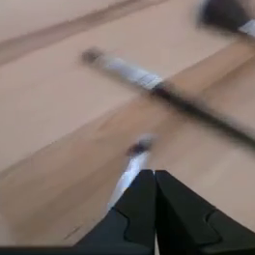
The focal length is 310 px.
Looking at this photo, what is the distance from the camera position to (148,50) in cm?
16.4

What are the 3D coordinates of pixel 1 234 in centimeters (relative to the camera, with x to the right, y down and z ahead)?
(-4.6, 3.9, 11.2)

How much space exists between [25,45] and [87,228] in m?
0.090

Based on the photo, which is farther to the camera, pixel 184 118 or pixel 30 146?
pixel 184 118

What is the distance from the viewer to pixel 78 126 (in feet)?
0.449

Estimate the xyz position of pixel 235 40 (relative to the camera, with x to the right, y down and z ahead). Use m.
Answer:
(0.062, -0.051, 0.182)

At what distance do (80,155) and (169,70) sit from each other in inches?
2.59

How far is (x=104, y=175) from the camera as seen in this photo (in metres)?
0.130

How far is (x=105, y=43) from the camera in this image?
160 mm

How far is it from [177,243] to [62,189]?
0.062m

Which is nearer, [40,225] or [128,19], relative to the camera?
[40,225]

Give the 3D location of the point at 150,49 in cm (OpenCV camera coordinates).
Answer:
(1.2, -4.1, 16.5)

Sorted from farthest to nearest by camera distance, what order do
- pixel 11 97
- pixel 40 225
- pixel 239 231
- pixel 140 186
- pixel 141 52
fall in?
pixel 141 52 → pixel 11 97 → pixel 40 225 → pixel 140 186 → pixel 239 231

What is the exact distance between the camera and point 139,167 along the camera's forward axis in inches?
5.30

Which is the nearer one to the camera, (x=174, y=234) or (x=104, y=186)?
(x=174, y=234)

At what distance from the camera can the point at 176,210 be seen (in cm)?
7.5

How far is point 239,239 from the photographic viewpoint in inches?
2.41

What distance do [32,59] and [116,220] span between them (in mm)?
103

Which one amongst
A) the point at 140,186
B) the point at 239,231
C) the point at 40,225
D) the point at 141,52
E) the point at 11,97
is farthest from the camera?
the point at 141,52

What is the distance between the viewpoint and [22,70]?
0.143m

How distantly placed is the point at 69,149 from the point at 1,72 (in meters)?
0.047

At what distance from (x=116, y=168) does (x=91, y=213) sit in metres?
0.022

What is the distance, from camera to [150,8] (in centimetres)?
17.8
